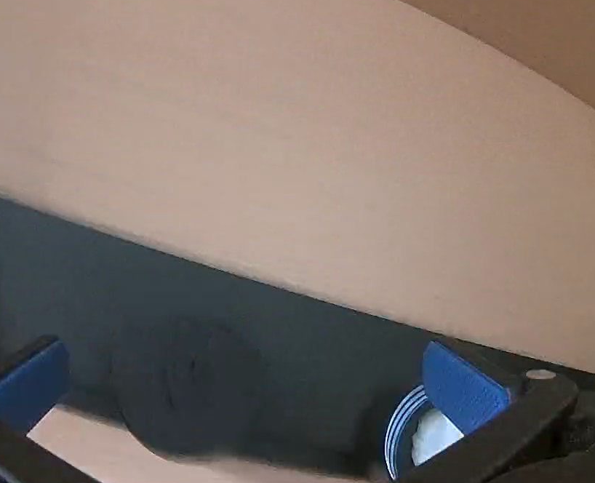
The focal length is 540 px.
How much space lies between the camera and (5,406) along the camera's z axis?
0.300ft

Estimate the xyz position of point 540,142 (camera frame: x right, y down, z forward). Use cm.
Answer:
(18.3, -7.2, 37.5)

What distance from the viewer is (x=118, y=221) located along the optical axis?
0.253 metres

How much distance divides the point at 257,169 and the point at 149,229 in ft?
0.219

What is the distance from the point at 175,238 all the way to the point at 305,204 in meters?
0.073

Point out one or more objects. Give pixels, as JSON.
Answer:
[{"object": "black bar", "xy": [165, 304]}]

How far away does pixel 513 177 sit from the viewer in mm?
355

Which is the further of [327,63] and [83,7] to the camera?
[327,63]

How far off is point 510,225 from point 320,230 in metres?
0.139

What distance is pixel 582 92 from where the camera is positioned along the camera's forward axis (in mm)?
403

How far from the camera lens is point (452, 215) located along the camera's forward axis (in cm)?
32.7

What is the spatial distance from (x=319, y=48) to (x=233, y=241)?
139mm

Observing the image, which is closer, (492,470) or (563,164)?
(492,470)

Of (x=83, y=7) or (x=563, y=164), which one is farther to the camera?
(x=563, y=164)

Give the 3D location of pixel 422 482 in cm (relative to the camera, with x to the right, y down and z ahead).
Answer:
(1.6, 3.0, 6.3)

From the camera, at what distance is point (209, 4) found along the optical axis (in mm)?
304

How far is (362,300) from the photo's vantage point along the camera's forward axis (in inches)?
11.48

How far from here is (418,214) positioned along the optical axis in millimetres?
318
